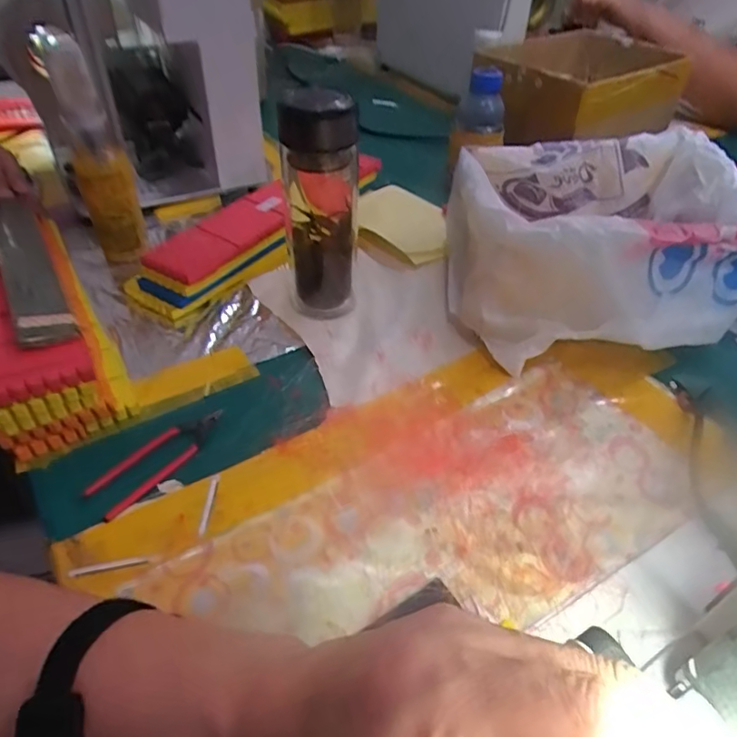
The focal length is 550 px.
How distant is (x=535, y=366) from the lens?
520mm

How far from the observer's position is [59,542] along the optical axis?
0.385 meters

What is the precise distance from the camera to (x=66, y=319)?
0.477 meters

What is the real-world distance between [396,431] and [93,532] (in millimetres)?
234

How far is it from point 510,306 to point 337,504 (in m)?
0.233

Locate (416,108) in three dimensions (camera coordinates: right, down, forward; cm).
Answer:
(10.6, -58.1, 122.4)

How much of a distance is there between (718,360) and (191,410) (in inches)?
20.18

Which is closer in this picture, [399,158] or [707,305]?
[707,305]

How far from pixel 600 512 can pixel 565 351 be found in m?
0.193

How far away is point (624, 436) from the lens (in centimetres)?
46.0

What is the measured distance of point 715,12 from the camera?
3.916 ft

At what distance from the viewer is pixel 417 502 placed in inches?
15.71

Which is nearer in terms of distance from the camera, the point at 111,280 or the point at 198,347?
the point at 198,347

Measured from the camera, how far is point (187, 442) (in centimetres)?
45.1

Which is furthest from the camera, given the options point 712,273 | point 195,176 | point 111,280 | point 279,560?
point 195,176

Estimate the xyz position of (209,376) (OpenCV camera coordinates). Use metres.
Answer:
(-0.150, 0.007, 0.515)

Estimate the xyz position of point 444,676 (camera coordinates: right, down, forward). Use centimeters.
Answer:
(2.1, 8.6, 15.3)

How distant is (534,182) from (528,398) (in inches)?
10.49

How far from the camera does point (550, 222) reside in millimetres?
444

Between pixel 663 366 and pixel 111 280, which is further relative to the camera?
pixel 111 280

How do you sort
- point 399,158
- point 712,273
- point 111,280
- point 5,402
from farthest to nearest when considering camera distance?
point 399,158
point 111,280
point 712,273
point 5,402

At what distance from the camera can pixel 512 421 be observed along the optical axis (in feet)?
1.535

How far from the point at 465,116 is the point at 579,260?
1.482 ft
